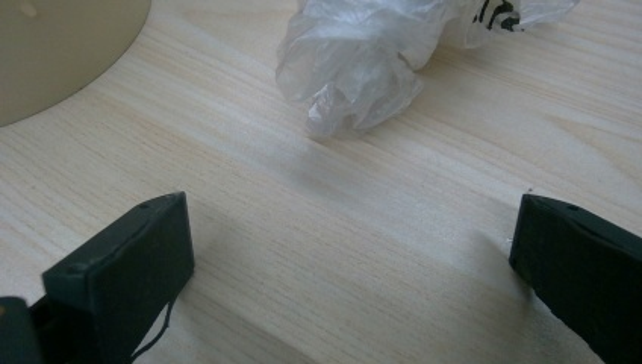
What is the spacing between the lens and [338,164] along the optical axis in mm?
113

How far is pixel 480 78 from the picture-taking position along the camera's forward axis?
130 mm

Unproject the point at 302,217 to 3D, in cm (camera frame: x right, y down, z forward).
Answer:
(-0.6, 1.1, 10.4)

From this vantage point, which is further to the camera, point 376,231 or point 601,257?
point 376,231

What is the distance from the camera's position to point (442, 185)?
4.29 inches

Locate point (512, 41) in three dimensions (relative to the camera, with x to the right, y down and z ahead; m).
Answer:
(0.082, -0.060, 0.139)

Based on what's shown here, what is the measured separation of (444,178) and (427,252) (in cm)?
2.7

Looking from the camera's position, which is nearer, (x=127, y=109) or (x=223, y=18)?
(x=127, y=109)

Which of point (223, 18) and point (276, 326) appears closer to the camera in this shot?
point (276, 326)

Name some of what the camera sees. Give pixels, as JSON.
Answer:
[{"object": "crumpled clear wrapper", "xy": [364, 69]}]

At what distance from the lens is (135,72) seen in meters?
0.13

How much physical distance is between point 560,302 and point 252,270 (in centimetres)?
7.7

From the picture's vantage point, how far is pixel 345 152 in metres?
0.12

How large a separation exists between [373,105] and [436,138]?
27mm

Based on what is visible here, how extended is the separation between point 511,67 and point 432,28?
0.171 feet

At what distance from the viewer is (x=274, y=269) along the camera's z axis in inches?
3.83

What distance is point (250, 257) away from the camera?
0.10 meters

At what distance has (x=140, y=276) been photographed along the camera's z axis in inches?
2.45
